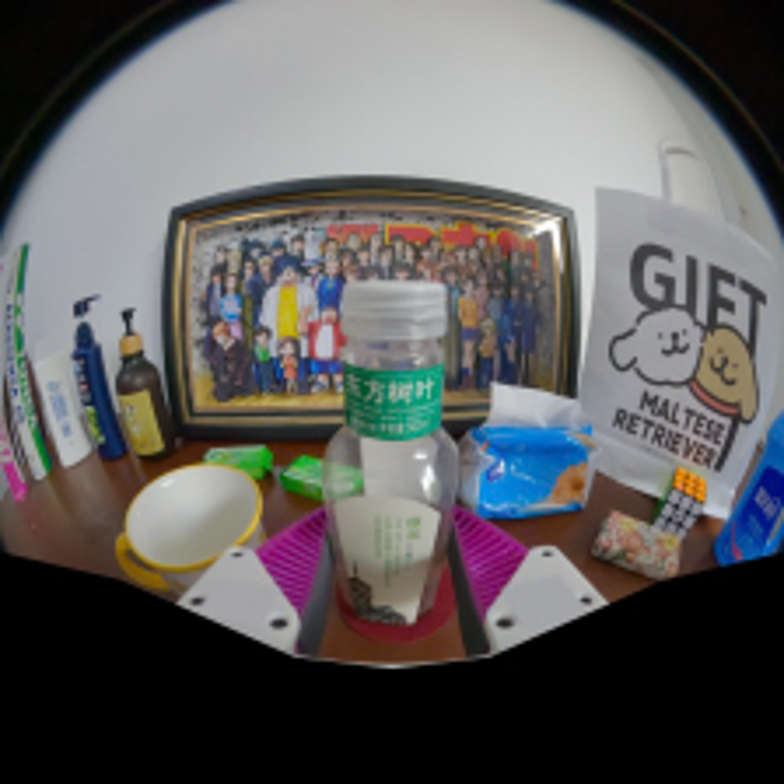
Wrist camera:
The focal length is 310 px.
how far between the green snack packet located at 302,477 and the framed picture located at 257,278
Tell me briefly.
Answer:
Approximately 254 mm.
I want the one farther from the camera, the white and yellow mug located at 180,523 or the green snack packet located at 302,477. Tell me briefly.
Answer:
The green snack packet lies farther out.
